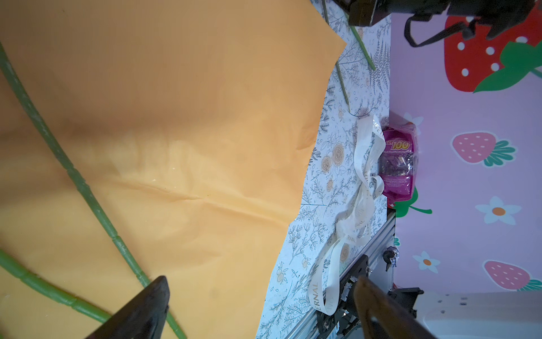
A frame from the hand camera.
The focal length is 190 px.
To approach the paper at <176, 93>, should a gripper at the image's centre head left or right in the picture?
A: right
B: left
B: left
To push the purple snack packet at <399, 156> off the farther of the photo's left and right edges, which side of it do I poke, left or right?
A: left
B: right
B: right
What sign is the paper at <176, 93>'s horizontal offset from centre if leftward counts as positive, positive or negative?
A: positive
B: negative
A: positive
